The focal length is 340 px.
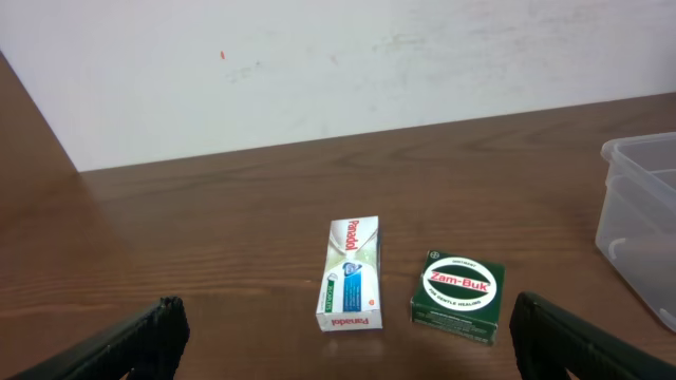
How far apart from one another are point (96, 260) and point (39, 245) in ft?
0.394

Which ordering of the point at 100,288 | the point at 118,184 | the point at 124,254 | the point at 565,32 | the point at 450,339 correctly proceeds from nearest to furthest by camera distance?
the point at 450,339
the point at 100,288
the point at 124,254
the point at 565,32
the point at 118,184

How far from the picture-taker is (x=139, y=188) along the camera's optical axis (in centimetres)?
56.0

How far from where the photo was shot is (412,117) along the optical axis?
0.595 metres

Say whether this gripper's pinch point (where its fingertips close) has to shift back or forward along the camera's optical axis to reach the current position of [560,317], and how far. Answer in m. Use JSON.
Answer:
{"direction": "back", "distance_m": 0.020}

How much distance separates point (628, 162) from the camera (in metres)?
0.250

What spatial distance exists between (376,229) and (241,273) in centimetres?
14.7

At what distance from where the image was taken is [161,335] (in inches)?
3.29

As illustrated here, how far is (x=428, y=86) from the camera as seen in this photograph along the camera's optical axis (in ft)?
1.860

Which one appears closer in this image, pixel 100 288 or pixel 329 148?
pixel 100 288

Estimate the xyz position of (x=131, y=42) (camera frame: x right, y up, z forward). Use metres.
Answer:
(-0.330, 0.235, 0.538)

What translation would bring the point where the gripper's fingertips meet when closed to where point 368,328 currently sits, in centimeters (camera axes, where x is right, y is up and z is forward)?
(2.3, -7.6, 17.7)

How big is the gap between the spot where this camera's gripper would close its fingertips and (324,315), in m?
0.185

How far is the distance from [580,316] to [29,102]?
0.819 meters

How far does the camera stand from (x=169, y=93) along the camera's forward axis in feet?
1.898

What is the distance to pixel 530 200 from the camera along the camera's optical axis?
1.264 ft

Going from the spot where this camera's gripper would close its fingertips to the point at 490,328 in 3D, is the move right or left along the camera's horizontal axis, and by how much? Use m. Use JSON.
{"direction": "right", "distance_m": 0.108}

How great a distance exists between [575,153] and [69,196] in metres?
0.781

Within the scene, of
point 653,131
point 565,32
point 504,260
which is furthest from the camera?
point 565,32

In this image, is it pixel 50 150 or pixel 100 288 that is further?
pixel 50 150

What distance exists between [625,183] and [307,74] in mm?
445

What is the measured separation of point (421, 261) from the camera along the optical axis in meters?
0.332

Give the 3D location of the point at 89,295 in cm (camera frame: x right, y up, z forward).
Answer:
(-26.4, -11.0, 35.8)

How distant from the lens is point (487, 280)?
266mm

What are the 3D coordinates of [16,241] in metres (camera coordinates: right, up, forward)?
(-0.452, -0.070, 0.474)

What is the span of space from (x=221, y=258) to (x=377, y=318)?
199 millimetres
